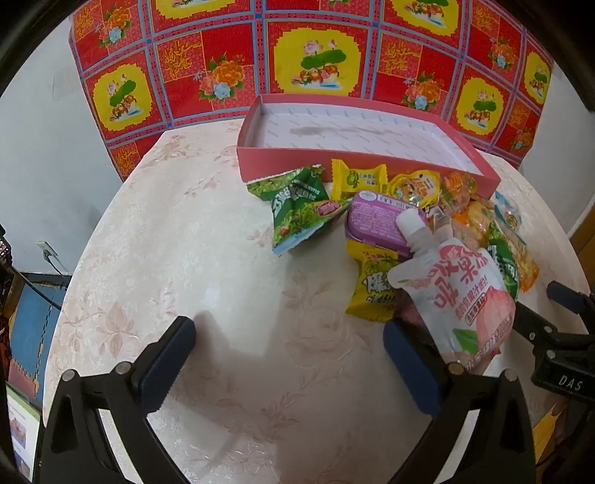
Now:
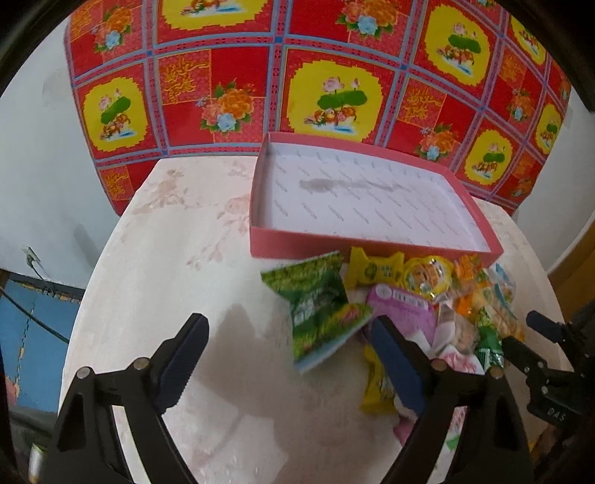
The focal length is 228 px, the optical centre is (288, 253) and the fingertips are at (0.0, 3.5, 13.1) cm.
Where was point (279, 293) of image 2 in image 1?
[262, 198]
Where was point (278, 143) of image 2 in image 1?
[270, 103]
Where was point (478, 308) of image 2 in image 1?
[477, 222]
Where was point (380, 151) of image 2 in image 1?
[367, 102]
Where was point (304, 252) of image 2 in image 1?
[287, 168]
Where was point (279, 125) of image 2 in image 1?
[269, 87]
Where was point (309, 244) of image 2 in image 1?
[292, 158]
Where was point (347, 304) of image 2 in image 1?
[327, 200]
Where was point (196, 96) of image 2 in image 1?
[193, 71]
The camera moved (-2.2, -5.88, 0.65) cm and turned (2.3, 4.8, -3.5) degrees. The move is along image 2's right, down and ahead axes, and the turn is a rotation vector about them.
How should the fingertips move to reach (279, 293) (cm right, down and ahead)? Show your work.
Match in image 1: (262, 198)
Lens distortion: small
Without the rotation = (262, 198) rotated by (-2.3, -4.8, 3.5) degrees = (246, 205)
Disparity in y = 205 − 293 = -88 px
Pixels from centre = 205 − 253 = -48 px
Depth = (focal length × move down − pixels from centre × move ahead) / disparity = (228 × (-5.88) − (-48) × 0.65) / (-88) = (-1340.64 − (-31.2)) / (-88) = -1309.44 / (-88) = 14.9 cm
Right of the camera = (x − centre x) × depth / focal length = (279 − 288) × 14.9 / 228 = -0.6 cm
Down from the camera = (y − centre y) × depth / focal length = (293 − 253) × 14.9 / 228 = 2.6 cm
From the fingertips = (right, down, depth) − fingertips = (-0.6, 2.6, 14.9) − (0.0, 3.5, 13.1) = (-0.6, -0.9, 1.8) cm
Would the fingertips close on that exact spot? no
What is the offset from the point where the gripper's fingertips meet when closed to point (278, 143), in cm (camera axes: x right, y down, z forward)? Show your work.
Match in image 1: (270, 103)
Lens distortion: too large to triangulate
Depth by eye ≈ 26.6 cm
Right of the camera ≈ -1.3 cm
Down from the camera ≈ -14.1 cm
From the fingertips = (right, down, depth) − fingertips = (-1.3, -14.1, 26.6) − (0.0, 3.5, 13.1) = (-1.3, -17.6, 13.5) cm
Would the fingertips close on that exact spot? no
